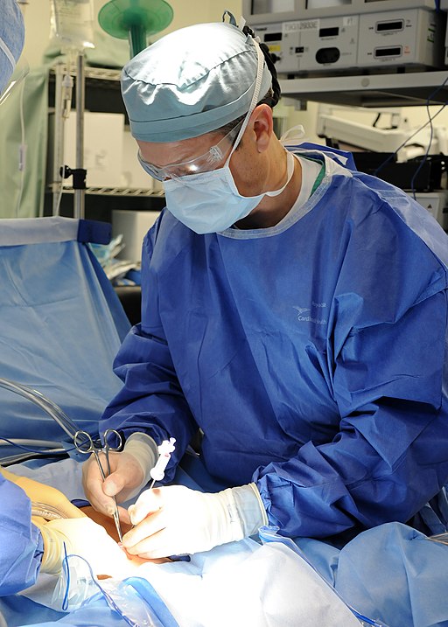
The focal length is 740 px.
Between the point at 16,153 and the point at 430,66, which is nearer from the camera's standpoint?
the point at 430,66

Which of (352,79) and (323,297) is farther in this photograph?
(352,79)

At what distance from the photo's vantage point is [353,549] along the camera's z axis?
106cm

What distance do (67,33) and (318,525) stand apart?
5.92 ft

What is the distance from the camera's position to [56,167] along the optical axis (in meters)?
2.70

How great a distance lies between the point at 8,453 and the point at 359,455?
775 millimetres

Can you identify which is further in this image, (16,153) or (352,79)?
(16,153)

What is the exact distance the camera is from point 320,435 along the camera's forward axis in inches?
52.3

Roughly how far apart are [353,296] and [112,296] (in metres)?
1.03

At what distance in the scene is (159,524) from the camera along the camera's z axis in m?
1.12

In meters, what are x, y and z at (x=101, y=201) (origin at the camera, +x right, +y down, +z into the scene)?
(-0.67, -0.61, 4.06)

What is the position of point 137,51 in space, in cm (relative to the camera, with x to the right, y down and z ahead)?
(-23, -71, 201)

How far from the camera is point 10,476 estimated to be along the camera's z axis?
1191 mm

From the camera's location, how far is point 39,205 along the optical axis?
3.72m

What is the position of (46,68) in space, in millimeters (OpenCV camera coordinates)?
(-829, -1147, 3475)

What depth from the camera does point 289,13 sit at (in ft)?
7.88

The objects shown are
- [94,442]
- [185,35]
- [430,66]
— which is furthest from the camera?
[430,66]

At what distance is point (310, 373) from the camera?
1.28m

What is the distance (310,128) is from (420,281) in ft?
11.1

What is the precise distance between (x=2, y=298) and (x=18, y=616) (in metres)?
1.03

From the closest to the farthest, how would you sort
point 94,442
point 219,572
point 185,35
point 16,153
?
point 219,572 → point 185,35 → point 94,442 → point 16,153

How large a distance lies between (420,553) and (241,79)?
2.54ft

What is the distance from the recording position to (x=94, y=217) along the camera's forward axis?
4.05 metres
